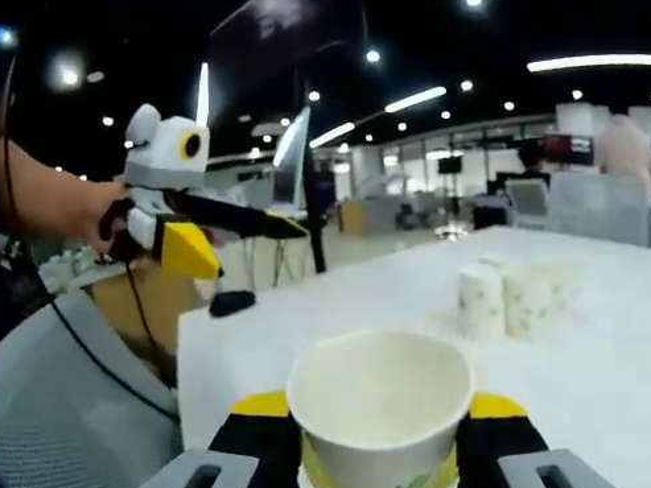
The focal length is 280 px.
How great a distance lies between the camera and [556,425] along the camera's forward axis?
0.13 meters

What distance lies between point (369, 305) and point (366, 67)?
405.3cm

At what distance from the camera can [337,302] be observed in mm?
487

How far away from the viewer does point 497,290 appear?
0.897 feet

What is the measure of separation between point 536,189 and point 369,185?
441.6cm

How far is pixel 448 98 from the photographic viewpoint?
482.0 centimetres

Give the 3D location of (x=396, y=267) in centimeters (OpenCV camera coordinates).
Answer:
(17.0, 5.5, 65.2)

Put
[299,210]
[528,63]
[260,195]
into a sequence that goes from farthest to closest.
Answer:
[260,195], [528,63], [299,210]

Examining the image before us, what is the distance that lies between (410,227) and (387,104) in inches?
102.92

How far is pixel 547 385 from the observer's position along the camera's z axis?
177 millimetres

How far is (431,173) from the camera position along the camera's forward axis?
18.265ft

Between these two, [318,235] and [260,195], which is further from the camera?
[260,195]

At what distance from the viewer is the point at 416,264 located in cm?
64.8

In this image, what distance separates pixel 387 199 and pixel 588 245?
16.823 ft

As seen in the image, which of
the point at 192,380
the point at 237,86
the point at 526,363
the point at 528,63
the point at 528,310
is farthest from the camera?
the point at 528,63

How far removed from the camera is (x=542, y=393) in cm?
17.0

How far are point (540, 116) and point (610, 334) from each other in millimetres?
5958

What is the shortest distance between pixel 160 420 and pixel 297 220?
0.48 meters

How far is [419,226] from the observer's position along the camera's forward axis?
5.73 metres

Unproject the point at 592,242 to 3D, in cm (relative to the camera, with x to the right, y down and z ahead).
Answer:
(90.6, -3.4, 63.8)

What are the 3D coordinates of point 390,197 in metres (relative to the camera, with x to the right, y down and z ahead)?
(1.315, -0.984, 5.634)

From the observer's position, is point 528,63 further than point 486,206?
No

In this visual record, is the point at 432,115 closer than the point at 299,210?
No
